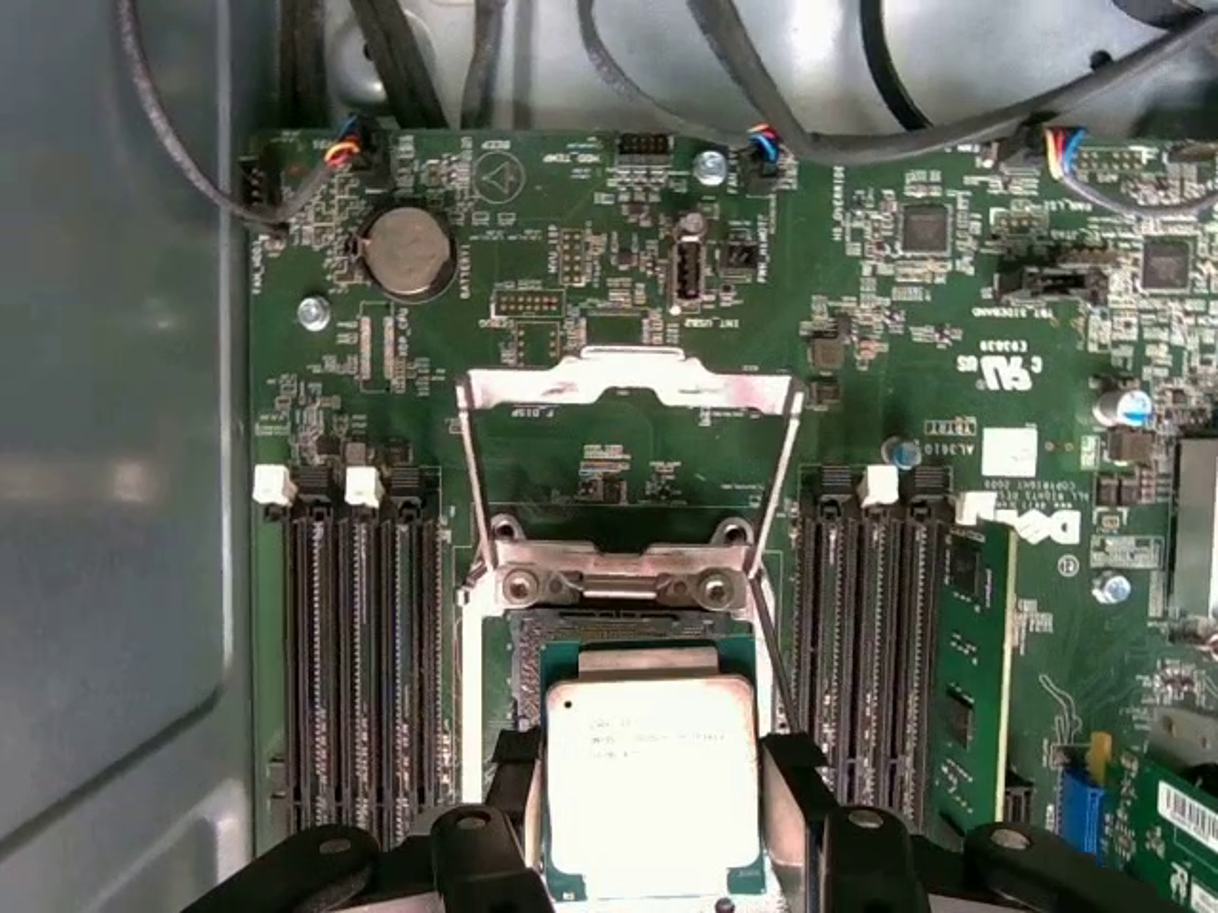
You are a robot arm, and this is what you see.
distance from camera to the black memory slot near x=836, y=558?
The black memory slot near x=836, y=558 has a depth from the camera of 18.0cm.

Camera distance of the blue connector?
The depth of the blue connector is 17.7cm.

